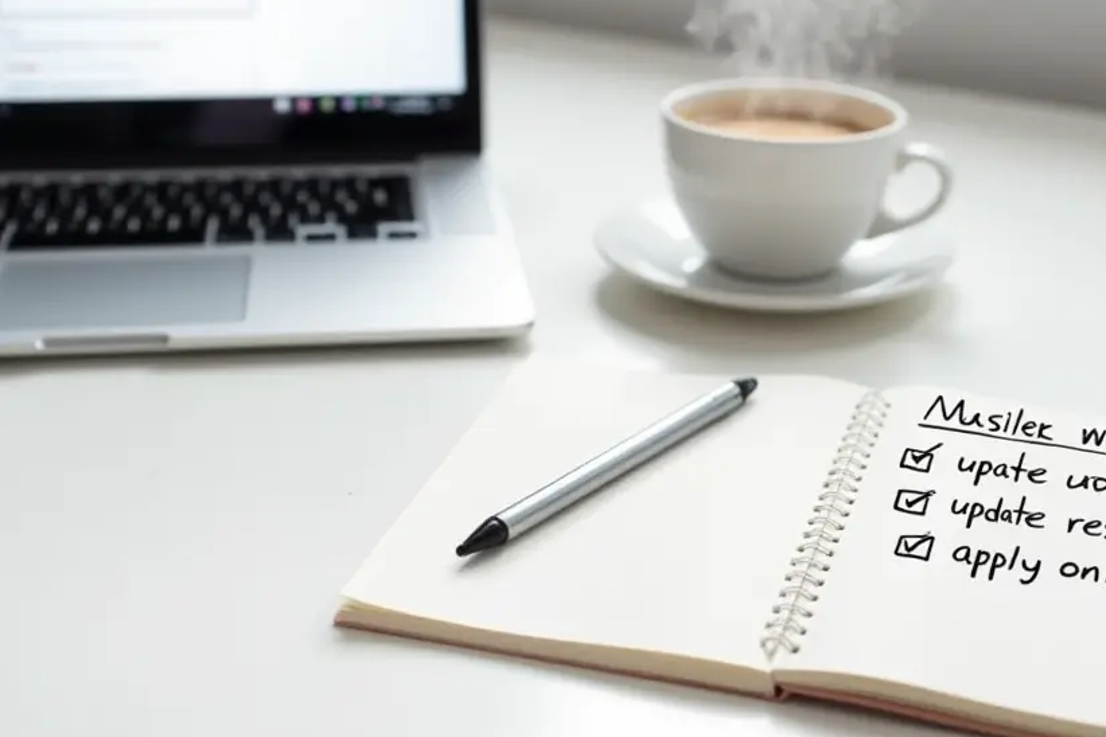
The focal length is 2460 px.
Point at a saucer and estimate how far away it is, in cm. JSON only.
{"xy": [713, 285], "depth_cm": 99.9}
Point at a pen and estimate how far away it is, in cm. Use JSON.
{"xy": [607, 466], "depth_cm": 82.8}
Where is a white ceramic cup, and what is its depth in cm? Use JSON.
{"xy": [789, 175], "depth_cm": 97.5}
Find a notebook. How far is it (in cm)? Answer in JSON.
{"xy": [865, 560], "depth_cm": 78.1}
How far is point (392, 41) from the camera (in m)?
1.111
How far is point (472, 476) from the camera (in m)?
0.834
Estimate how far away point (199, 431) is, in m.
0.880
